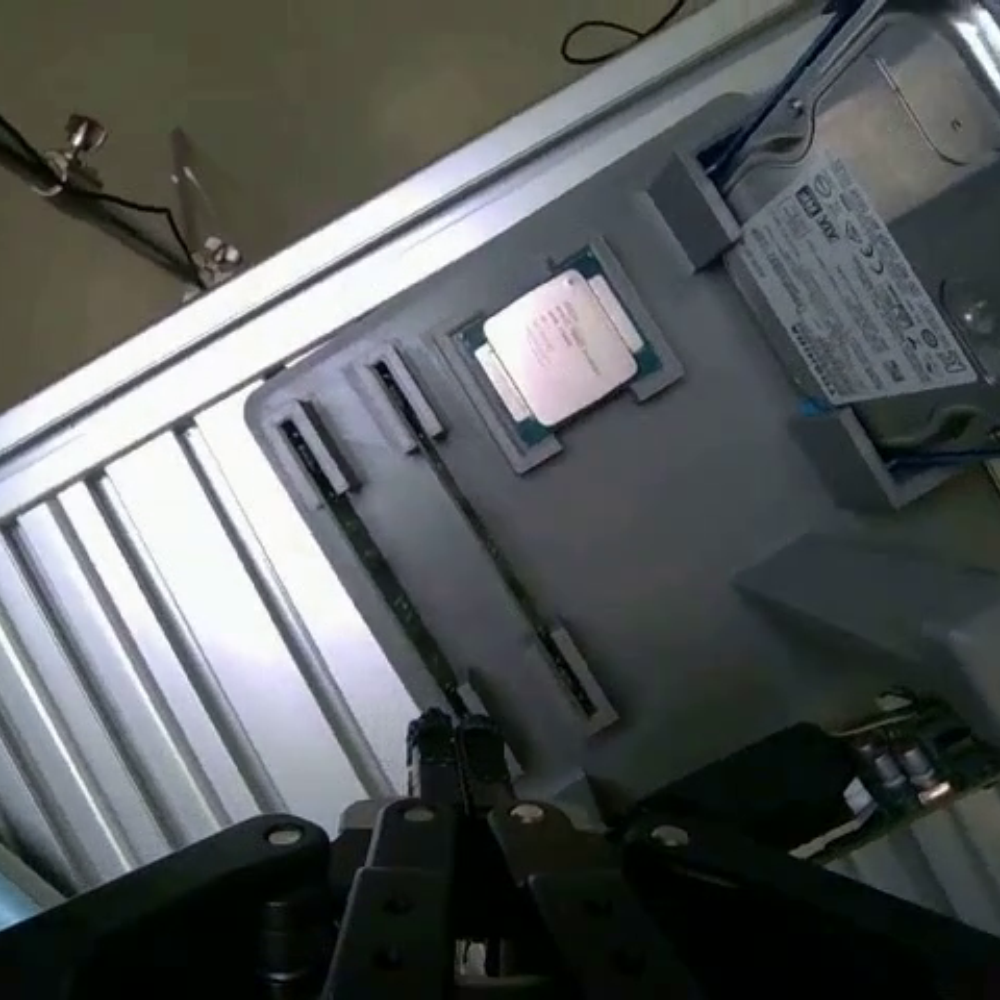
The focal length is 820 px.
the silver processor chip how wide
Round it. Reply in plain English. To grasp the silver processor chip, the gripper must open about 0.04 m.
Camera-to-silver processor chip range? Round it. Reply in plain English. The silver processor chip sits 0.27 m from the camera.
Of the two, the hard drive and the ram, which is closest to the camera? Reply in plain English. Checking the hard drive against the ram, the one with less depth is the hard drive.
